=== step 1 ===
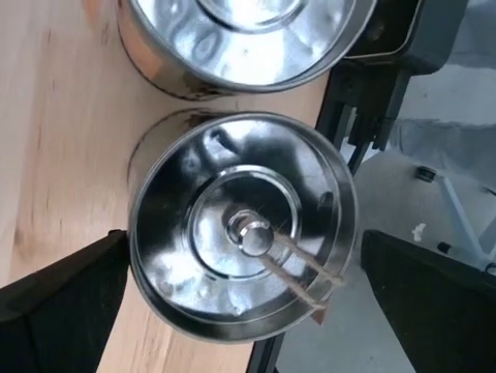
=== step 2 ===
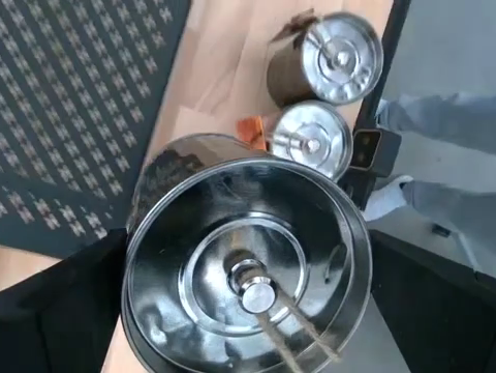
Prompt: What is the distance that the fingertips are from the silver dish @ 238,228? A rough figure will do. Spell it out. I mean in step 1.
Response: One centimetre.

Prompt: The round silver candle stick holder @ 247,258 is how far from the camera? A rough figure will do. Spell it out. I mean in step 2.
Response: Ten centimetres.

